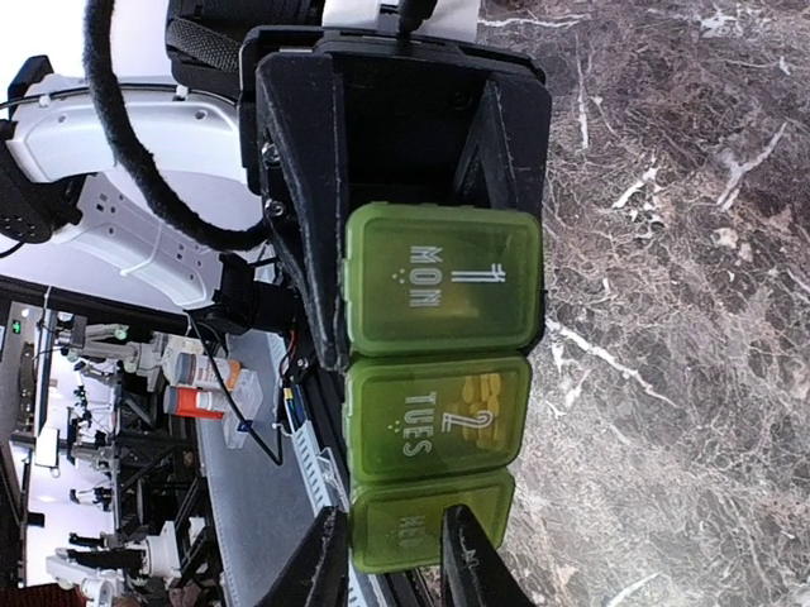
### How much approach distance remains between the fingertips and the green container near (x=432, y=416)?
About 0.7 centimetres.

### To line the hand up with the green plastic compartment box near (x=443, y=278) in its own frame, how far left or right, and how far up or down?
0.9 centimetres right, 5.6 centimetres up.

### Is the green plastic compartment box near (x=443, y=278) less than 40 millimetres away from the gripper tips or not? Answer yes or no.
no

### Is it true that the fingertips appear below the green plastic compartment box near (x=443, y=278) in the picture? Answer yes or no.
Yes.

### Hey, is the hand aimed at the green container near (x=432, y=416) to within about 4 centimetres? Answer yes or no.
yes

